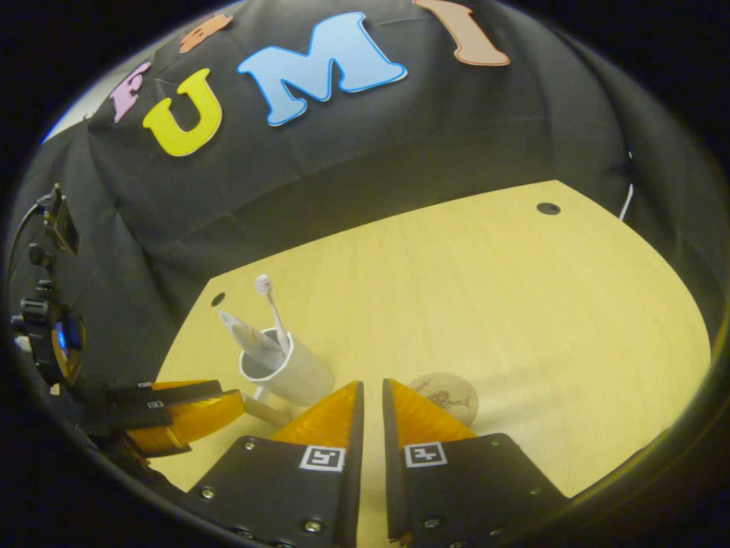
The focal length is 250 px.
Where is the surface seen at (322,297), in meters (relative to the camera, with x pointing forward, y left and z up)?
(0.458, 0.082, -0.050)

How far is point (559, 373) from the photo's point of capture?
186mm

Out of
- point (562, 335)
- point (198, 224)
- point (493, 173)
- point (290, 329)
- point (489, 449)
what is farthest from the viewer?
point (198, 224)

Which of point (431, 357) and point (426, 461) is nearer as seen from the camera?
point (426, 461)

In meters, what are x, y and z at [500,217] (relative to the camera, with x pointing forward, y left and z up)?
(0.446, -0.287, 0.138)

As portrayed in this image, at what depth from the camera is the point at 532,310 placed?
266 millimetres

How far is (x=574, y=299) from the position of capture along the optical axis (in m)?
0.241

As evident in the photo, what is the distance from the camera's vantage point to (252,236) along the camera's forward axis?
2.331 feet

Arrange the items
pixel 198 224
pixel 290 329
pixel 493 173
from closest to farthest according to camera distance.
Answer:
pixel 290 329, pixel 493 173, pixel 198 224

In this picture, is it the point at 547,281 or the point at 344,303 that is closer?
the point at 547,281

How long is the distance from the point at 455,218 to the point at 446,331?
0.324m

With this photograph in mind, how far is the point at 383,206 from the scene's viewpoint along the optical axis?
24.07 inches

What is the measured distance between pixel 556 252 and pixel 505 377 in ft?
0.848

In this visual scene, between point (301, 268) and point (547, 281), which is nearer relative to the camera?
point (547, 281)

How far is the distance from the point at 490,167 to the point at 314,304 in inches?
21.58

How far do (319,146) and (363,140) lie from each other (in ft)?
0.354

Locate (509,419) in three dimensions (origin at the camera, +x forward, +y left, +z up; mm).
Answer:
(175, -150, -170)

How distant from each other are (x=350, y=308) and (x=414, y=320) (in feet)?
0.386

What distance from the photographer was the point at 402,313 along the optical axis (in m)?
0.356

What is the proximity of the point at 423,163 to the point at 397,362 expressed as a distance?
0.492 metres

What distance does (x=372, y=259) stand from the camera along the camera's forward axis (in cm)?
50.0

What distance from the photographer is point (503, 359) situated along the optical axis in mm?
235

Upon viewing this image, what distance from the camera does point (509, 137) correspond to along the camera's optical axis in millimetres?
423
